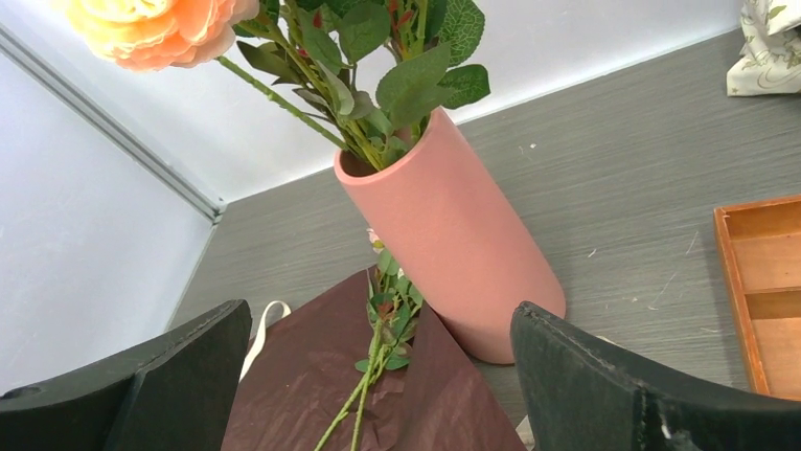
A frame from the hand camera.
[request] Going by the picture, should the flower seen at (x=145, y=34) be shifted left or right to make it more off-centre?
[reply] left
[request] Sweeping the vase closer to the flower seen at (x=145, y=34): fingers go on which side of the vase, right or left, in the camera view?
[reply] right
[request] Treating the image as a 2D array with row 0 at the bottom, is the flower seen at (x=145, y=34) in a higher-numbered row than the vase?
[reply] yes
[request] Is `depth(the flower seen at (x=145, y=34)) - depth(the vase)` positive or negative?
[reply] negative
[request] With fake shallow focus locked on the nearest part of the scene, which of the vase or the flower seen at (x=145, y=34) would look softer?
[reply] the vase
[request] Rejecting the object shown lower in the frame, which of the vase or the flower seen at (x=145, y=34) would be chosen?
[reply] the flower
